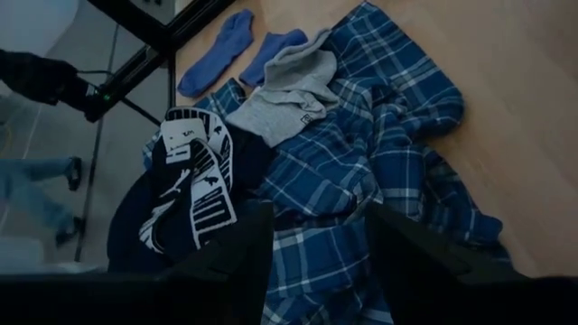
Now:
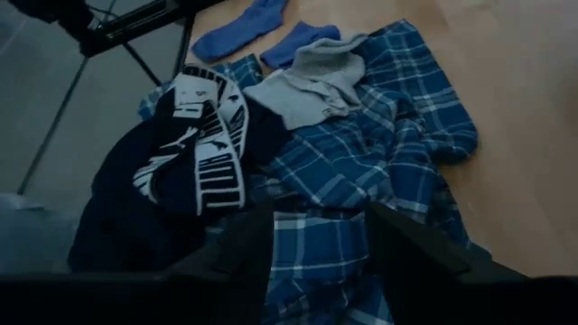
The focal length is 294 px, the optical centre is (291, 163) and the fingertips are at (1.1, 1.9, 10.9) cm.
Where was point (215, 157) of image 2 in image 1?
[208, 194]
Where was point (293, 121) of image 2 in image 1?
[274, 138]
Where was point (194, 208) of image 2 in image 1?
[194, 249]
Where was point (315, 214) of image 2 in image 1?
[311, 225]
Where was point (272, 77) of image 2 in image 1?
[251, 97]
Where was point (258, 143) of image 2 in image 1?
[245, 169]
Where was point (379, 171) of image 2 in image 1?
[360, 168]
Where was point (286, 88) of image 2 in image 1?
[264, 105]
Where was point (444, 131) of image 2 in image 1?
[427, 104]
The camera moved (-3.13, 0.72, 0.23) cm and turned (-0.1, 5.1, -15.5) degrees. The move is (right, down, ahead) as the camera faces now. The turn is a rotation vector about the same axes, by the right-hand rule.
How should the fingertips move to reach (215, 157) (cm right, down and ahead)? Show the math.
In image 1: (208, 194)
Lens distortion: small
With the camera's turn undone = (208, 194) rotated by (0.1, -5.1, 15.5) degrees = (174, 167)
Disparity in x = 174 - 215 = -41 px
Pixels from centre = 174 - 291 = -117 px
Depth = (focal length * move right - pixels from centre * move ahead) / disparity = (294 * (-3.13) - (-117) * 0.23) / (-41) = (-920.22 - (-26.91)) / (-41) = -893.31 / (-41) = 21.8 cm
Right of the camera = (x - centre x) * depth / focal length = (215 - 291) * 21.8 / 294 = -5.6 cm
Down from the camera = (y - centre y) * depth / focal length = (157 - 163) * 21.8 / 294 = -0.4 cm
From the fingertips = (right, down, depth) - fingertips = (-5.6, -0.4, 21.8) - (1.1, 1.9, 10.9) = (-6.7, -2.3, 10.9) cm
Would the fingertips close on that exact spot? no
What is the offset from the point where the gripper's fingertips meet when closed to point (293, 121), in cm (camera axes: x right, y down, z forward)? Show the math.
In image 1: (274, 138)
Lens distortion: small
With the camera's turn undone = (274, 138) rotated by (0.1, -5.1, 15.5) degrees = (255, 130)
Disparity in x = 255 - 293 = -38 px
Pixels from centre = 255 - 291 = -36 px
Depth = (focal length * move right - pixels from centre * move ahead) / disparity = (294 * (-3.13) - (-36) * 0.23) / (-38) = (-920.22 - (-8.28)) / (-38) = -911.94 / (-38) = 24.0 cm
Right of the camera = (x - centre x) * depth / focal length = (293 - 291) * 24.0 / 294 = 0.2 cm
Down from the camera = (y - centre y) * depth / focal length = (121 - 163) * 24.0 / 294 = -3.4 cm
From the fingertips = (right, down, depth) - fingertips = (0.2, -3.4, 24.0) - (1.1, 1.9, 10.9) = (-0.9, -5.3, 13.1) cm
Would the fingertips close on that exact spot? no
